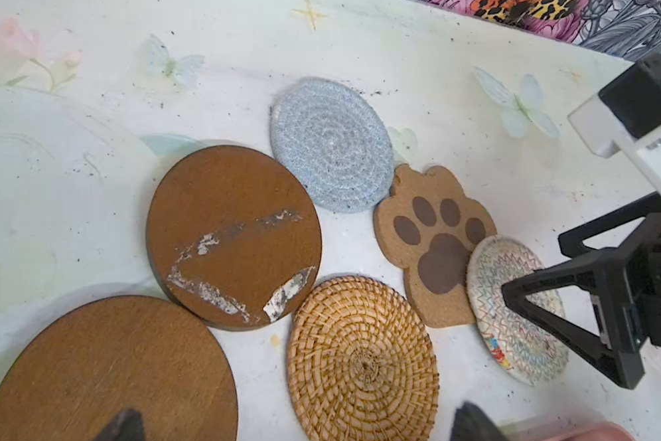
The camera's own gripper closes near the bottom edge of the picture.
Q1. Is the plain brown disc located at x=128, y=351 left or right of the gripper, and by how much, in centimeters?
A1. left: 8.2 cm

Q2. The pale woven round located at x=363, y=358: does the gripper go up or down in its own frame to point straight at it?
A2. down

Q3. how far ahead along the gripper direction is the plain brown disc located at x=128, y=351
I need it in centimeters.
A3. 10.1 cm

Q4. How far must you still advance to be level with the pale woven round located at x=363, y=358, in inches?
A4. 5.5 in

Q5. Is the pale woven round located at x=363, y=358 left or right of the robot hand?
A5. right

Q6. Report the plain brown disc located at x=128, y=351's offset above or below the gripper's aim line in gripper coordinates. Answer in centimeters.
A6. down: 8.1 cm

